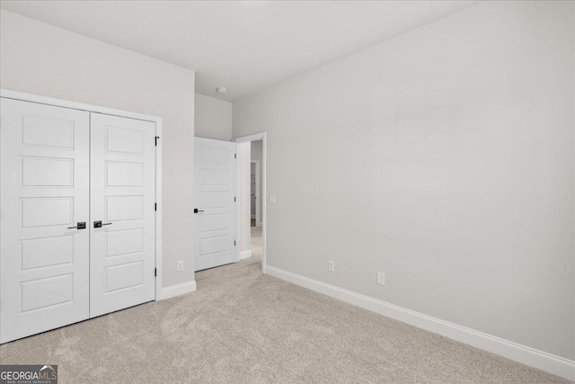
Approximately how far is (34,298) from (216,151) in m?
2.88

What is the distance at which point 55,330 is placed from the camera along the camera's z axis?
8.42ft

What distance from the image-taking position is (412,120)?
268cm

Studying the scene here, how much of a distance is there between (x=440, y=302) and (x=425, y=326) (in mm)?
290

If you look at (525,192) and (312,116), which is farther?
(312,116)

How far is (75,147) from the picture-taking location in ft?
8.83

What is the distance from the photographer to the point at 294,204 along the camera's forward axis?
3.88m

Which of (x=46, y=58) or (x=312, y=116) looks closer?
(x=46, y=58)

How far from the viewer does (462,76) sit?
7.79 feet

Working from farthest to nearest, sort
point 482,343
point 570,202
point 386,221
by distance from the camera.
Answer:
point 386,221 > point 482,343 > point 570,202

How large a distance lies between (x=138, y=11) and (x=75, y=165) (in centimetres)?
156

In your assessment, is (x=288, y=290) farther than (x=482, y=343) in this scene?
Yes

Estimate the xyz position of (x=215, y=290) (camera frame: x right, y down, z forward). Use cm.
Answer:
(-94, 129, 356)

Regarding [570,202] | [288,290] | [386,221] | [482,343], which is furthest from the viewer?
[288,290]

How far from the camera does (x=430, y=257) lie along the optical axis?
102 inches

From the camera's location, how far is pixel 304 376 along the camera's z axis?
1.94 meters

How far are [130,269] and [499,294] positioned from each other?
3.59 meters

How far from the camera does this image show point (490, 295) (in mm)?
2246

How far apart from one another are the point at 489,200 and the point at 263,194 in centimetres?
293

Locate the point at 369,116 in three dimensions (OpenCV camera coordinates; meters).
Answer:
(0.91, -0.83, 3.03)

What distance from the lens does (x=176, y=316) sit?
285 cm

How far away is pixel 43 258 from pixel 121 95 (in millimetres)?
1801

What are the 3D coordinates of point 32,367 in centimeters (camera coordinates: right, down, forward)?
(-190, 131, 204)
